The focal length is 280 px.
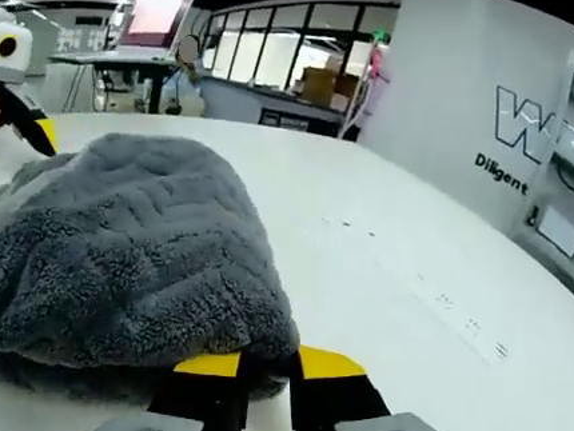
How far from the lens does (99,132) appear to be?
36.9 cm

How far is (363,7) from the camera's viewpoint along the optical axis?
288.2 centimetres

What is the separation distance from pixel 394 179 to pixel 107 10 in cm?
621.1

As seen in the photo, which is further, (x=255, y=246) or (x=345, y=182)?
(x=345, y=182)

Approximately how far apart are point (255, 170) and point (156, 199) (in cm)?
31.7

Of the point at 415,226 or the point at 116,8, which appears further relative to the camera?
the point at 116,8

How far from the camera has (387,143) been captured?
238.7 centimetres

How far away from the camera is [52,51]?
329.0 cm

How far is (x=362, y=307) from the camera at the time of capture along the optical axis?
20.7 cm

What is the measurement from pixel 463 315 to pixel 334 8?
429.3 centimetres

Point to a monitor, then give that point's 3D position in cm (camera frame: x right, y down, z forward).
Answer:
(160,12), at (-32.6, -55.4, 56.2)

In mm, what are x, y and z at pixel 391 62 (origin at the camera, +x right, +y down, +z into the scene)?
(984, -1396, 2191)

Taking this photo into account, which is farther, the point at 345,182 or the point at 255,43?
the point at 255,43

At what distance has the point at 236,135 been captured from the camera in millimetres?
570

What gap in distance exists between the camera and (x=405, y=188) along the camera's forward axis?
633 millimetres

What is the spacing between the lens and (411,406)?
0.434 ft

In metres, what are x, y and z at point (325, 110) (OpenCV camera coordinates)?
(0.346, -0.925, 2.357)

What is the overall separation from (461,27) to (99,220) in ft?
9.18
